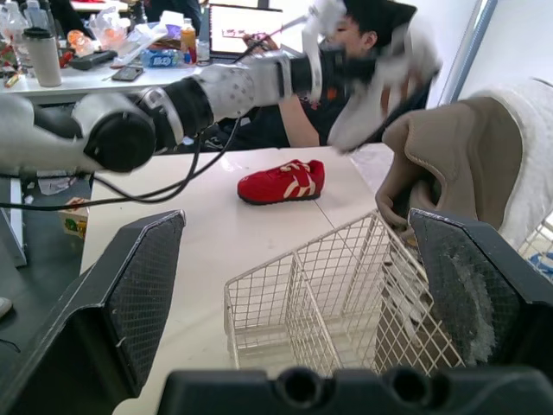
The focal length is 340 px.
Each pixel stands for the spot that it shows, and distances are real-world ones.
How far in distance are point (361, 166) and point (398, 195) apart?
49.4cm

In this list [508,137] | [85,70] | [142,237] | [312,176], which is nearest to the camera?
[142,237]

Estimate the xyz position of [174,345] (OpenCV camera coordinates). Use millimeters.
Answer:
(-114, 156, 373)

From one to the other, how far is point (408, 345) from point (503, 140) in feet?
0.589

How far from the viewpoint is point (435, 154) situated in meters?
0.214

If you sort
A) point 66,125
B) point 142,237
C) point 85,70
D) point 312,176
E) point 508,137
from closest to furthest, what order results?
1. point 142,237
2. point 508,137
3. point 66,125
4. point 312,176
5. point 85,70

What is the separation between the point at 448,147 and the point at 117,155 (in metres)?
0.268

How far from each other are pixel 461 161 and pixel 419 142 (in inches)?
1.12

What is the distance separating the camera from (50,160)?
290mm

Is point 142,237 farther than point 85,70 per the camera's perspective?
No

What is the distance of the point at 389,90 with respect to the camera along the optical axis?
37.1 cm

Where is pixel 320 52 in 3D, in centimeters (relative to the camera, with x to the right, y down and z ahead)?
(4.7, -16.6, 36.8)

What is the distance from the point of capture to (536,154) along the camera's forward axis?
8.25 inches

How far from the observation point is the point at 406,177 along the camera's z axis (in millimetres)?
269

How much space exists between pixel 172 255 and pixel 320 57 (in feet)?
1.102

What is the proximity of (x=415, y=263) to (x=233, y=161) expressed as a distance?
512mm

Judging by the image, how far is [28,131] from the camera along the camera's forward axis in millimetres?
272

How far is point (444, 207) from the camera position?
225 mm

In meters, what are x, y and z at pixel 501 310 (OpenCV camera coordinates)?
(0.042, 0.020, 0.062)

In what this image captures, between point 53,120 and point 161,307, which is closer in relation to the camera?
point 161,307

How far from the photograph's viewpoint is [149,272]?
0.246ft

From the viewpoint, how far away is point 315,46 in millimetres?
369

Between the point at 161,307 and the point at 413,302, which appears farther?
the point at 413,302
